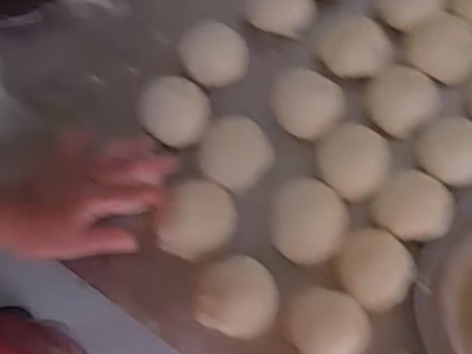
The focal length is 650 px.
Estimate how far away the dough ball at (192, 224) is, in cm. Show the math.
Edges: (156, 224), (236, 223)
Real size ≈ 7.5 cm
Size in the image = sqrt((236 - 156)^2 + (224 - 223)^2) = 80 px
Depth = focal length * real size / size in the image = 650 * 7.5 / 80 = 60.9 cm
